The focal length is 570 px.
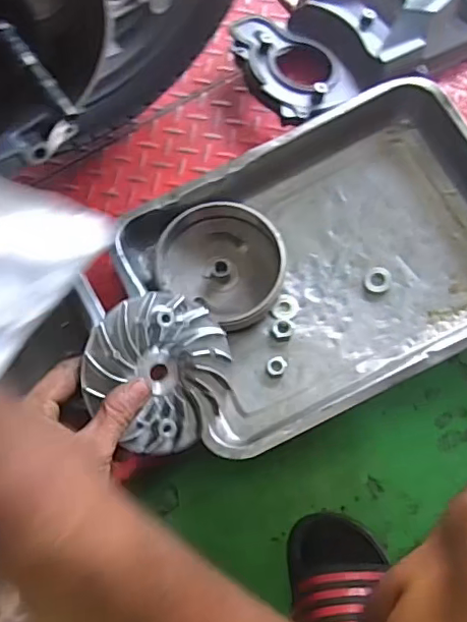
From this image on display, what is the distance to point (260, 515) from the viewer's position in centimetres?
66.4

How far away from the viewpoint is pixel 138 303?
15.99 inches

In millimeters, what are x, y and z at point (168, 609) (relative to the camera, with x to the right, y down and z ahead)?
(-23, 105, 190)

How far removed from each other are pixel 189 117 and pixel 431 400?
0.458 metres

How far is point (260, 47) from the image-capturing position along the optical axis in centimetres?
68.1

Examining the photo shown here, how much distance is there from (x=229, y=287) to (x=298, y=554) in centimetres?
31.1

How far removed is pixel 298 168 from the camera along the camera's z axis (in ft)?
2.100

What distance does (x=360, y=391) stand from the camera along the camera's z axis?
506 mm

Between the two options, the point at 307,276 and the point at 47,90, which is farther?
the point at 307,276

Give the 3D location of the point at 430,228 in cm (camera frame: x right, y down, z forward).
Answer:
(21.3, -8.7, 61.9)

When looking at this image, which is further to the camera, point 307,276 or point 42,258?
point 307,276

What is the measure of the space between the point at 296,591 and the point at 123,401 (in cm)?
38.3

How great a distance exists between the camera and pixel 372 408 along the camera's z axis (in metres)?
0.704

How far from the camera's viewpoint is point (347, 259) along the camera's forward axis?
24.55 inches

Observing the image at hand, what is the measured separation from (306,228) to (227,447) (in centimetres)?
26.7

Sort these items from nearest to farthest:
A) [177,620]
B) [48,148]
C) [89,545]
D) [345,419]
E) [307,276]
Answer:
[89,545] → [177,620] → [48,148] → [307,276] → [345,419]

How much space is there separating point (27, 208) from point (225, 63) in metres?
0.641

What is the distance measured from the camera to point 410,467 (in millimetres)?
682

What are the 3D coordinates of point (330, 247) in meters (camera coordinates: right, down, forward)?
(0.106, -0.067, 0.629)

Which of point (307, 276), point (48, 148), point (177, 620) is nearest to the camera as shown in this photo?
point (177, 620)

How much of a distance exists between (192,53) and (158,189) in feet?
0.477

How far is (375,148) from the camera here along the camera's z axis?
0.650m

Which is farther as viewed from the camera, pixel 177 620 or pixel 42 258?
pixel 177 620
